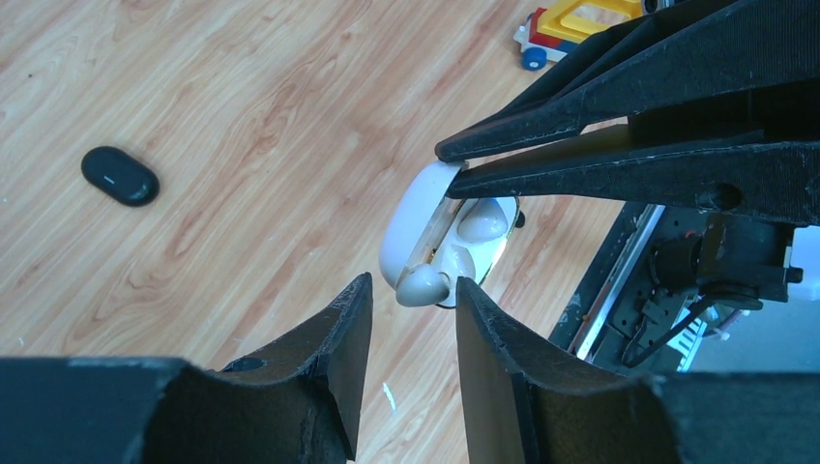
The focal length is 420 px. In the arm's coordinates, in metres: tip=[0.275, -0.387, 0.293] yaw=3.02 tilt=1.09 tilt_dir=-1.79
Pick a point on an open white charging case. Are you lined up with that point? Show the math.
Open white charging case: at (410, 227)
Where the gripper would land, going straight down: (413, 284)
Offset right in the image ≈ -0.003 m
Offset up in the image ≈ 0.019 m
Image right, in the arm's axes = (cos(yaw), sin(yaw)) = (cos(3.02), sin(3.02)) = (-0.993, 0.121)
Image up, in the arm's axes = (-sin(yaw), cos(yaw)) = (-0.121, -0.993)
Move = offset right * image right + offset up * image up = -0.003 * (-0.993, 0.121) + 0.019 * (-0.121, -0.993) = (0.001, -0.019) m
Goal = tip + move = (0.275, -0.387) + (0.001, -0.019) = (0.276, -0.406) m
Distance to move = sqrt(0.001^2 + (-0.019)^2) = 0.019 m
Lined up (within 0.02 m)? 0.019 < 0.02, so yes
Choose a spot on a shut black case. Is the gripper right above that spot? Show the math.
Shut black case: at (120, 175)
Where the gripper would land, going straight down: (413, 284)
Offset right in the image ≈ -0.222 m
Offset up in the image ≈ 0.108 m
Image right, in the arm's axes = (cos(yaw), sin(yaw)) = (cos(3.02), sin(3.02)) = (-0.993, 0.121)
Image up, in the arm's axes = (-sin(yaw), cos(yaw)) = (-0.121, -0.993)
Move = offset right * image right + offset up * image up = -0.222 * (-0.993, 0.121) + 0.108 * (-0.121, -0.993) = (0.207, -0.134) m
Goal = tip + move = (0.275, -0.387) + (0.207, -0.134) = (0.482, -0.521) m
Distance to move = sqrt(0.207^2 + (-0.134)^2) = 0.247 m
Lined up (within 0.02 m)? 0.247 >= 0.02, so no
